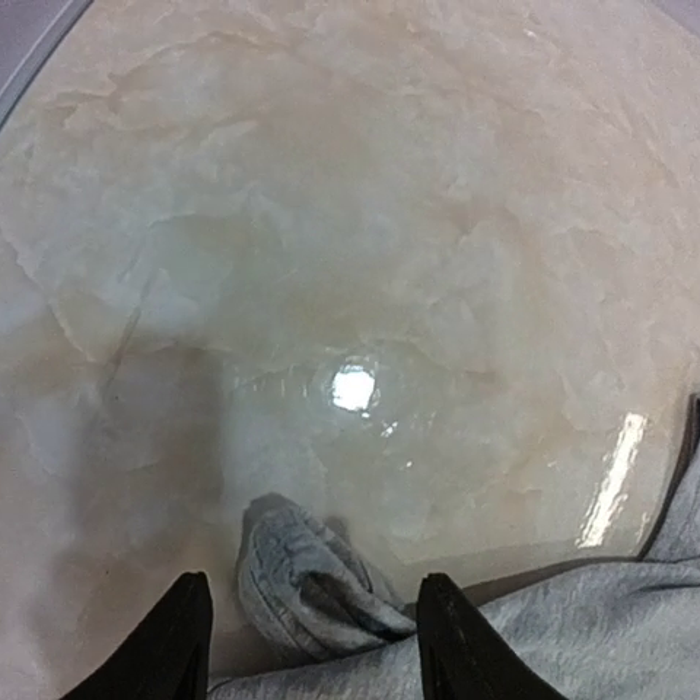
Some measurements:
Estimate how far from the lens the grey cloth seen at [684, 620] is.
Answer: 12.4 cm
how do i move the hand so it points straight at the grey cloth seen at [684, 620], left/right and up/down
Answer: 13.4 cm to the right, 5.6 cm down
